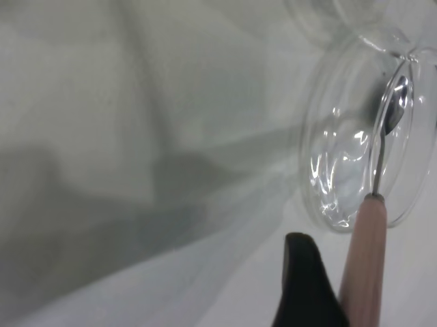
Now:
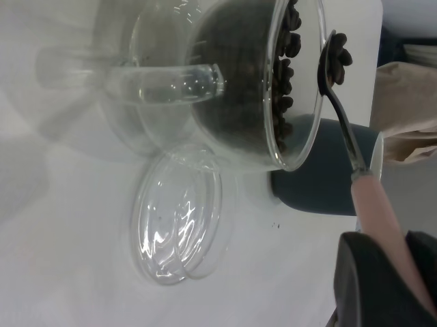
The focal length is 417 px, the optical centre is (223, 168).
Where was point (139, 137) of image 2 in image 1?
[315, 16]
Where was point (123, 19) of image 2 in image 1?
out of view
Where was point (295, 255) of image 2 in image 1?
out of view
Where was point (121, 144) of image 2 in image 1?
[291, 25]
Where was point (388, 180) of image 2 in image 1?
out of view
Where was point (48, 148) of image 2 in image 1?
[197, 18]
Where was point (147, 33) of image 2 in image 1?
out of view
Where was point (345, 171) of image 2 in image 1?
out of view
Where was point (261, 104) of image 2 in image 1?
out of view
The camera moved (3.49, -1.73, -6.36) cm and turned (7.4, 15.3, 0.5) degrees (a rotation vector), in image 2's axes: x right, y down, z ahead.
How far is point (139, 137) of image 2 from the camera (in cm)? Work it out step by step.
Match in image 1: (315, 16)
Lens distortion: small
Corrected for the turn = (315, 16) rotated by (-7.4, -15.3, -0.5) degrees = (200, 77)
Shift in x = 200 - 139 = 61 px
Pixels from centre = 200 - 223 = -23 px
Depth = (focal length * move right - pixels from centre * move ahead) / shift = (417 * 3.49 - (-23) * (-6.36)) / 61 = (1455.33 - 146.28) / 61 = 1309.05 / 61 = 21.5 cm
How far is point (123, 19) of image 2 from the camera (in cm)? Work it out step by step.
Match in image 1: out of view, so can't triangulate
Depth by eye ~ 19.6 cm
